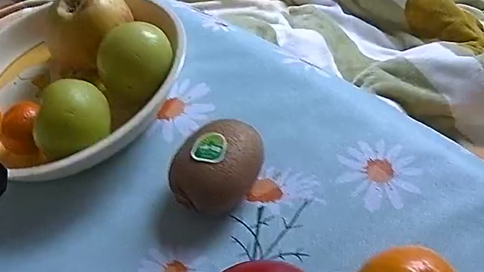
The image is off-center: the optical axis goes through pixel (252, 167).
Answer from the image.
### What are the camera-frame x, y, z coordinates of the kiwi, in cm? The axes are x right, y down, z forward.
(-2.1, -0.5, 24.2)

